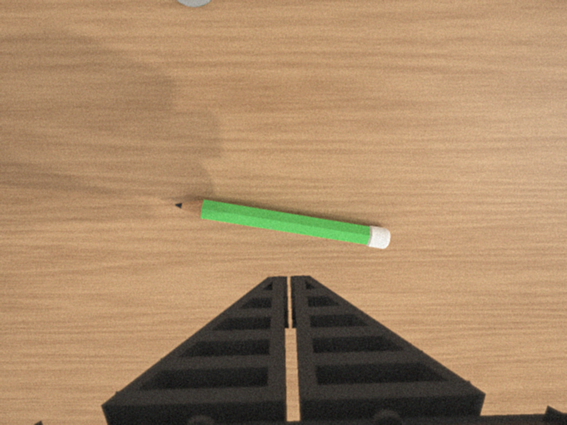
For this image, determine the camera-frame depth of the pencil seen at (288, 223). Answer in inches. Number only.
6.6
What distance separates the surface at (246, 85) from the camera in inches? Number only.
5.9
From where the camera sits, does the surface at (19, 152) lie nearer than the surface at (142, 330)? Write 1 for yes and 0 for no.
1
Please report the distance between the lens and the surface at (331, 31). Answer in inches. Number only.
5.6
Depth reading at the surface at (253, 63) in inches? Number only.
5.8
